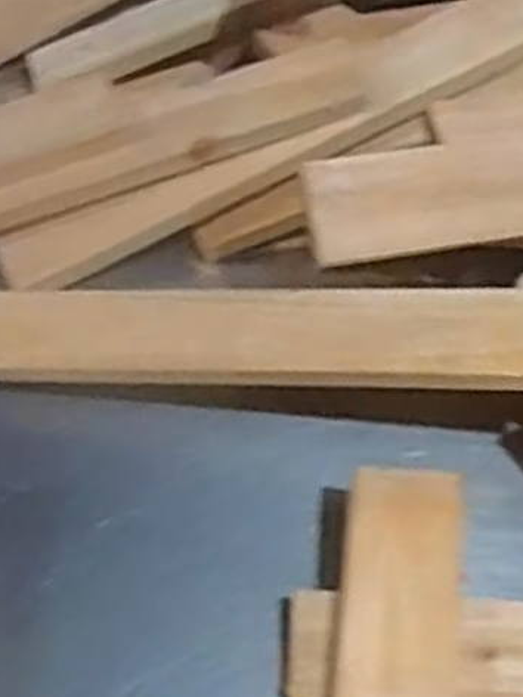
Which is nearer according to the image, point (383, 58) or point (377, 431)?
point (377, 431)

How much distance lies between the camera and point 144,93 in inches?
32.60

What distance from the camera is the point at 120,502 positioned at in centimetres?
68.5

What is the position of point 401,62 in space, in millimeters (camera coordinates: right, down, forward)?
(110, -228, 823)

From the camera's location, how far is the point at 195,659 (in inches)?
25.29

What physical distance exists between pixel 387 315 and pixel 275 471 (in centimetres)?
13.5

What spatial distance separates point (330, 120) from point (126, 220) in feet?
0.579

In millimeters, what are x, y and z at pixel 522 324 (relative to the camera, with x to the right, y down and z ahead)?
(171, -16, 691)

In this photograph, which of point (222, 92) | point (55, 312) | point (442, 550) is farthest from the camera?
point (222, 92)

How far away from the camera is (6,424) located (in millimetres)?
722

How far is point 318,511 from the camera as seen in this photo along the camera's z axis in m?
0.710

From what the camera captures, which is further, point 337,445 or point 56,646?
point 337,445

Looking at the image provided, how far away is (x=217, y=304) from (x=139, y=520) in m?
0.160

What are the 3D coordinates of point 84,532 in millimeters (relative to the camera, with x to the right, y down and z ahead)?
(-117, 122, 672)

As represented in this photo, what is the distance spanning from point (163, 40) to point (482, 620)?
1.852 feet

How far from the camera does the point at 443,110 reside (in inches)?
29.09

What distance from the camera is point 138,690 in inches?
24.77

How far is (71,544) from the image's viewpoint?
26.27 inches

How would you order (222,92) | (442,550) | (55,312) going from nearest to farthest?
(442,550), (55,312), (222,92)

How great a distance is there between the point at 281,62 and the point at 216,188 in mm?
133

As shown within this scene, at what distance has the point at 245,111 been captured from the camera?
2.614ft

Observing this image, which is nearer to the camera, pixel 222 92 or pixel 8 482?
pixel 8 482

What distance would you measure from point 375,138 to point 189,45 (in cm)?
21.3
